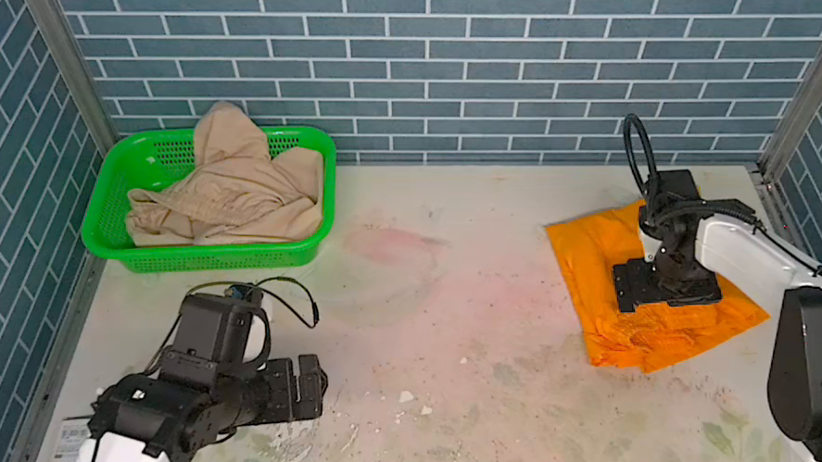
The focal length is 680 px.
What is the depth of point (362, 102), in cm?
117.9
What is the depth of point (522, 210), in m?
1.196
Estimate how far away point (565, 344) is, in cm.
100.9
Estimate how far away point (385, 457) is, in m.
0.902
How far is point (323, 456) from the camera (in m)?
0.901
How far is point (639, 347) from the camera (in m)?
0.976
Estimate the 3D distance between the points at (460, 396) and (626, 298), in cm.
26.9
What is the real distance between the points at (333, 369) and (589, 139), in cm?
62.7
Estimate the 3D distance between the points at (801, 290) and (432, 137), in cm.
76.4
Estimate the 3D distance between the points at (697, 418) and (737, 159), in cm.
57.1
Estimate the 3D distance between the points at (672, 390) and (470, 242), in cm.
38.6
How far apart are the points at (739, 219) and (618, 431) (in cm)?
37.6
